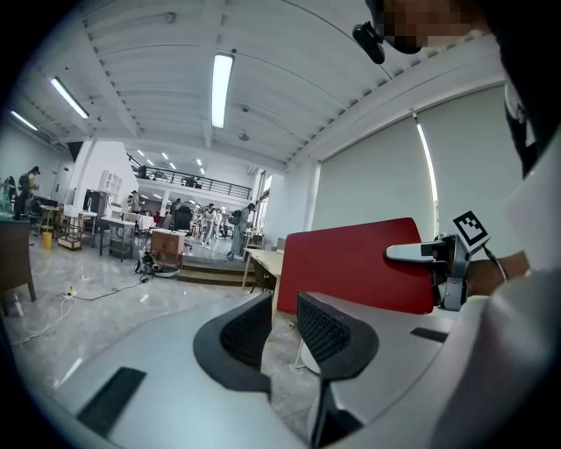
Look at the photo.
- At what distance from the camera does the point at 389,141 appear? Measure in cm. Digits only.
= 115.0
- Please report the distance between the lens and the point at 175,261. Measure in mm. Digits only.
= 2102
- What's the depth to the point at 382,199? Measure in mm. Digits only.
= 1239
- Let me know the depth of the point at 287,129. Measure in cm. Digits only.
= 203.4
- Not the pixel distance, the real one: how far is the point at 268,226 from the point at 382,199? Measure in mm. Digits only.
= 3096
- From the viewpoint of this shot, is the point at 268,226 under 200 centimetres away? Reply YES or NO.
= NO.
